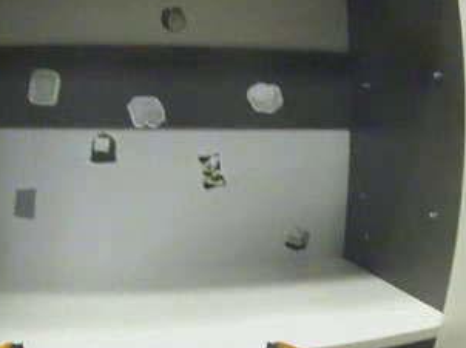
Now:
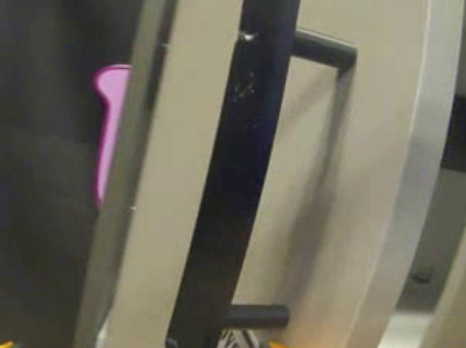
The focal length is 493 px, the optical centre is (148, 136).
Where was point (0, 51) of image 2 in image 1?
out of view
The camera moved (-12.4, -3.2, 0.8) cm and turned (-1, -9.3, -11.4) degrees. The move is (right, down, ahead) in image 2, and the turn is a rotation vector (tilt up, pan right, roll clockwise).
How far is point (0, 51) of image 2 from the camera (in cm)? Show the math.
Same point in image 1: out of view, so can't triangulate
Depth ≈ 71.7 cm
